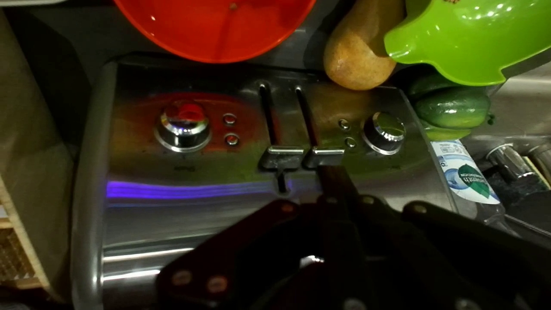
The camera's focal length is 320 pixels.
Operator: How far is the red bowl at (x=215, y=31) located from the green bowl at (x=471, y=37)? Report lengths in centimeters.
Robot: About 21.2 centimeters, straight-line.
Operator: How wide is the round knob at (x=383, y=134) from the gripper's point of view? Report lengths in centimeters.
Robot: Roughly 3.4 centimeters.
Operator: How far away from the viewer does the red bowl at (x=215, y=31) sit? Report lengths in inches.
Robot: 9.6 inches or so.
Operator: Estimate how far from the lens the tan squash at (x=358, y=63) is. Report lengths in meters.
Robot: The camera is 0.256 meters from the tan squash at (x=358, y=63).
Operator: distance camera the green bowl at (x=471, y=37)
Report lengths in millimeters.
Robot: 265 millimeters.
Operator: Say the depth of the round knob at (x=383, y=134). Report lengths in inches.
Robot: 10.1 inches.
